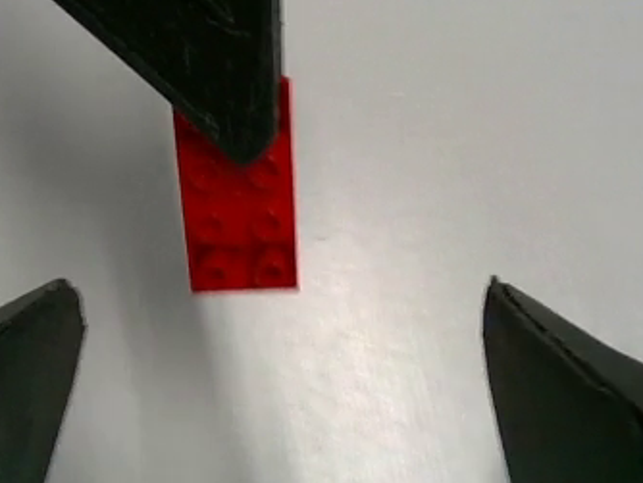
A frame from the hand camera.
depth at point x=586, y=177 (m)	0.400
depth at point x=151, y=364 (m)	0.349
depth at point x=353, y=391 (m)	0.356
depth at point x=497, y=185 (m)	0.393
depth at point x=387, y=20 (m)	0.414
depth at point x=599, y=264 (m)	0.387
